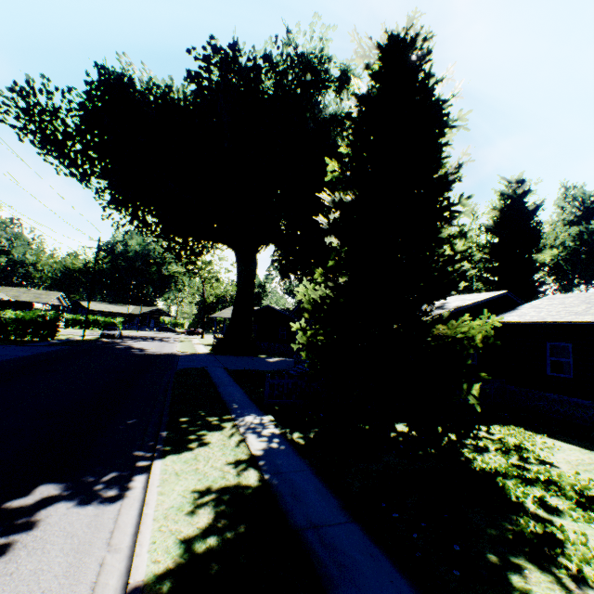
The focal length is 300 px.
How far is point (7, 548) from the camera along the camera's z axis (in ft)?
12.5

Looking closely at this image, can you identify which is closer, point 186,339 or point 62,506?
point 62,506

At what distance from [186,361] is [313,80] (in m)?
36.3

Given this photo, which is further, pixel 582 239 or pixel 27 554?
pixel 582 239

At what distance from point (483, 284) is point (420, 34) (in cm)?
3366

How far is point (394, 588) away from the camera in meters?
3.54

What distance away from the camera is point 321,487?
5742 mm

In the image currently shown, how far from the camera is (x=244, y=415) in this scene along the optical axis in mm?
10070

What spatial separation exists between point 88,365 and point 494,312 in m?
25.6

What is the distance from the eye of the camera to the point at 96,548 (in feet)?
12.9

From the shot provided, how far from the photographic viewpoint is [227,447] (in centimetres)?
725

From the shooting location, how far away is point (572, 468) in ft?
26.4

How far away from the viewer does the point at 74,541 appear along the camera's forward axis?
402 cm

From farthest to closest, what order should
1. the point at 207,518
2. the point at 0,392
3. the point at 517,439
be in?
the point at 0,392, the point at 517,439, the point at 207,518

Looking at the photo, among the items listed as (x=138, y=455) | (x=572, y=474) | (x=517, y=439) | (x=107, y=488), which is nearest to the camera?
(x=107, y=488)

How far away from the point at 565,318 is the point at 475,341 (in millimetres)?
9134

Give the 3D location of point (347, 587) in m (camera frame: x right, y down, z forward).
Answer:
(0.60, 3.43, 3.50)

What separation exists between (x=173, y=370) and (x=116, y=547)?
15.5 m

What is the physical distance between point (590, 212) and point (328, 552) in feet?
224

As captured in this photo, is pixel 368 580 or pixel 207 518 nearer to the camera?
pixel 368 580

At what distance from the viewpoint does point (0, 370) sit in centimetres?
1452

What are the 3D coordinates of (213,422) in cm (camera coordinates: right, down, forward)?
(-252, 382, 902)

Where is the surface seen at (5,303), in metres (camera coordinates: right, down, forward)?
(-46.32, 1.10, 47.12)
